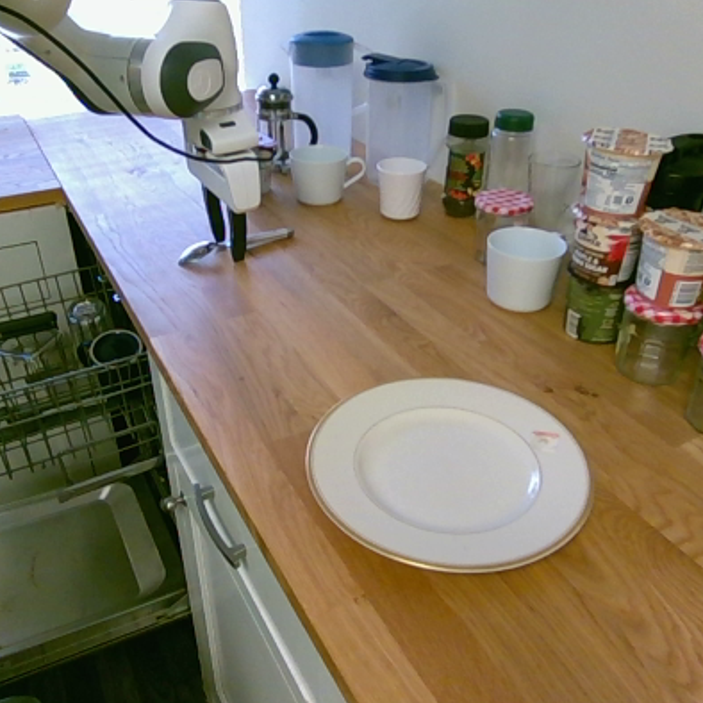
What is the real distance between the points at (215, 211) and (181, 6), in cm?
30.3
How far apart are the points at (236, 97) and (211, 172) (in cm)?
10.9
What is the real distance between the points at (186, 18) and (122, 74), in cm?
10.3
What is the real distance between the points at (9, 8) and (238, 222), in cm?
41.5
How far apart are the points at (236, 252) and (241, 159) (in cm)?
15.2
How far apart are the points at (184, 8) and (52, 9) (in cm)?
23.9
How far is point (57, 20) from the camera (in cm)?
63.0
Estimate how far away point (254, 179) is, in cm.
89.7
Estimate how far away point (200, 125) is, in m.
0.88
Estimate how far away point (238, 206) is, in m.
0.90
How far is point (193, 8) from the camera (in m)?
0.81
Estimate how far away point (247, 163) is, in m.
0.89
